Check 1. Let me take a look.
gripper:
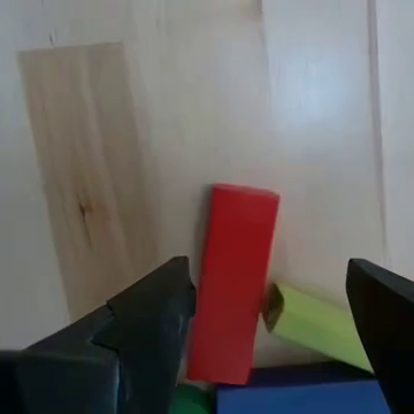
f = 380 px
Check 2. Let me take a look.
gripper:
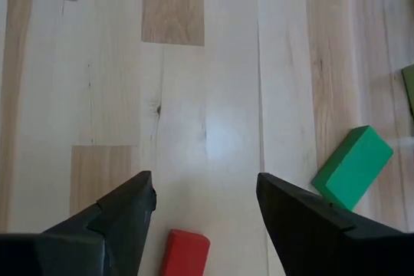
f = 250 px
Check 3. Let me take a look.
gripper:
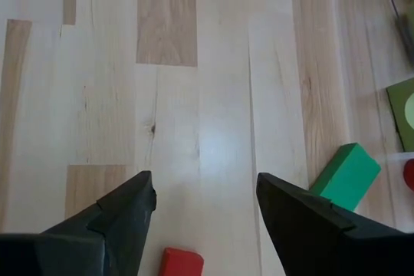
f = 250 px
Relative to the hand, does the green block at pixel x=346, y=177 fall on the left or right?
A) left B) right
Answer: B)
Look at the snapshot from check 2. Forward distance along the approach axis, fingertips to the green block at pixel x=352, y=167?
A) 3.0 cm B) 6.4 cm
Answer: B)
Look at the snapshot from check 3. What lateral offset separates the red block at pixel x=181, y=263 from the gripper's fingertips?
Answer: 1.2 cm to the left
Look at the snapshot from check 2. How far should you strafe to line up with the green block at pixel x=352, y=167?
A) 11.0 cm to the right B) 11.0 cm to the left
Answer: A)
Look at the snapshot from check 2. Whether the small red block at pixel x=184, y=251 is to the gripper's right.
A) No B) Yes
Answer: A)
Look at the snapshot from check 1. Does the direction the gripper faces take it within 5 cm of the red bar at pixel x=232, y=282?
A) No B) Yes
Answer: B)
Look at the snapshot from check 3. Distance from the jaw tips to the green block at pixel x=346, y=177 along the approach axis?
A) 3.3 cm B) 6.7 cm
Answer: B)
